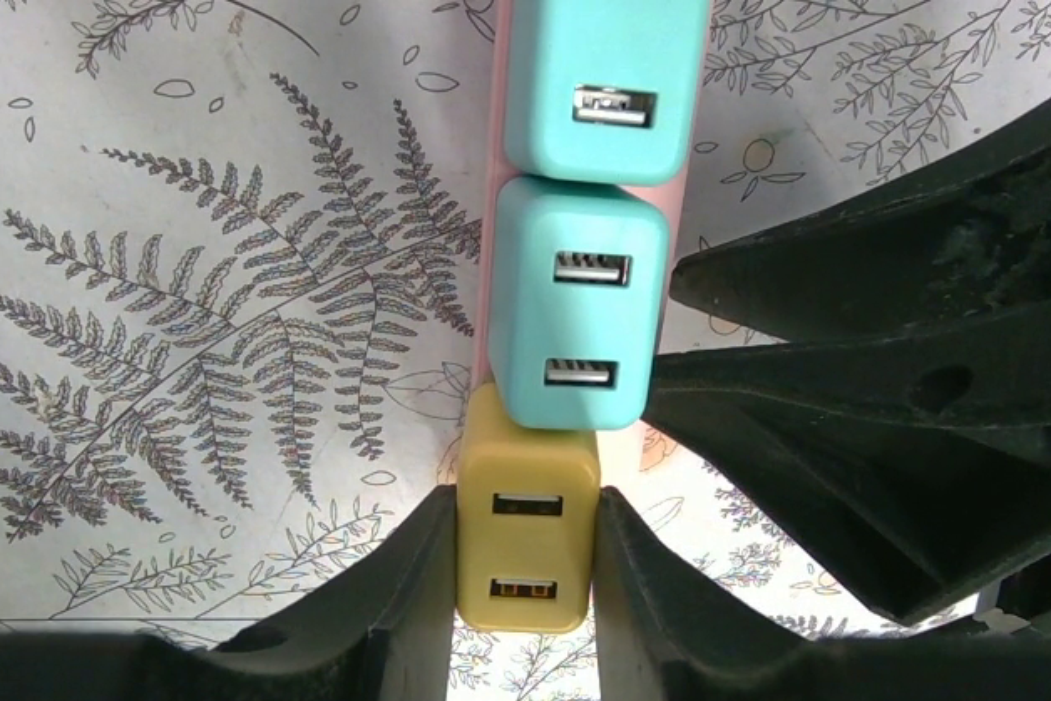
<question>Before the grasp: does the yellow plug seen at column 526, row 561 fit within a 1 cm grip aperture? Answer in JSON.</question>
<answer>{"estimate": false}</answer>
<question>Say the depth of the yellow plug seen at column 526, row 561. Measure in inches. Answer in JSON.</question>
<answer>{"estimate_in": 5.2}</answer>
